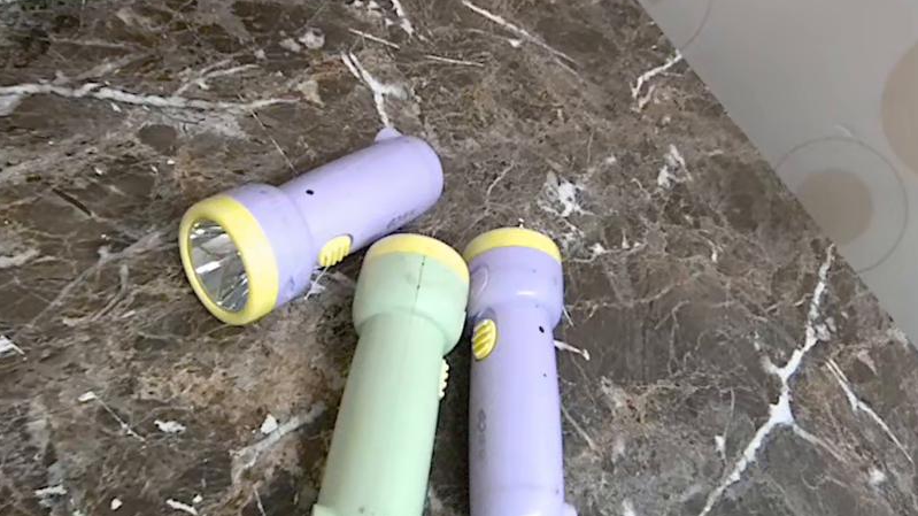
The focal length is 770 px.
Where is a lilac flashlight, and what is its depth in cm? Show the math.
Position in the image: (517, 454)
Edge pixels: (470, 390), (558, 385)
Apparent span = sqrt((558 - 470)^2 + (390 - 385)^2) = 88 px
Physical span: about 3.5 cm
Distance = focal length * physical span / apparent span = 770 * 3.5 / 88 = 30.6 cm
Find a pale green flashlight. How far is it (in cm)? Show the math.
Position in the image: (409, 301)
Edge pixels: (342, 399), (435, 418)
Apparent span = sqrt((435 - 342)^2 + (418 - 399)^2) = 95 px
Physical span: about 3.4 cm
Distance = focal length * physical span / apparent span = 770 * 3.4 / 95 = 27.6 cm
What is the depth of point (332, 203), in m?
0.307
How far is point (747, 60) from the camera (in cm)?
62.7
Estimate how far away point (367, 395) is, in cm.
27.9
